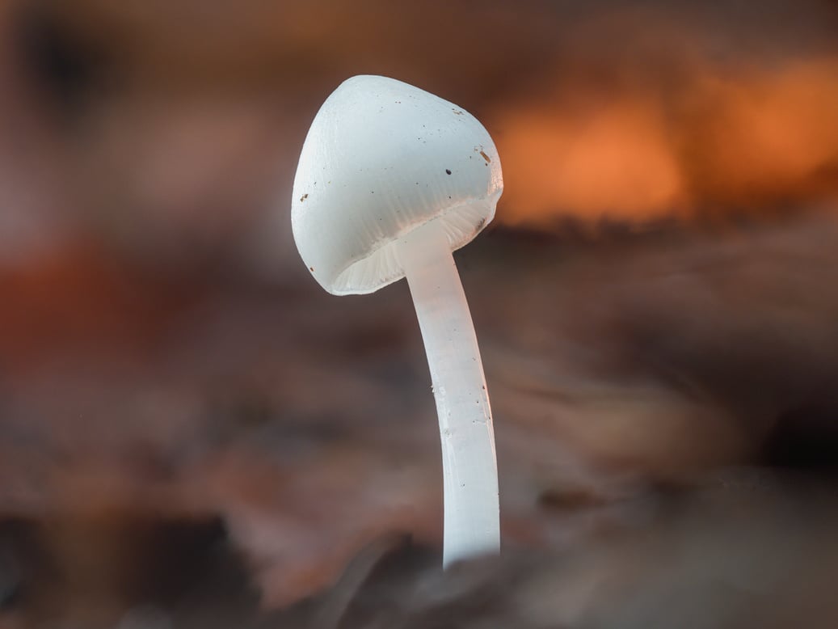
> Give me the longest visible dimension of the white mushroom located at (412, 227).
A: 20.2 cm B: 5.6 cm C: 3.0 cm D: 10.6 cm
C
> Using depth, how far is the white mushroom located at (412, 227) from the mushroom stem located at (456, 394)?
1.1 cm
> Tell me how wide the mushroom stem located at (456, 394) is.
0.3 cm
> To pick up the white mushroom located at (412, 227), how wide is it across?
1.1 cm
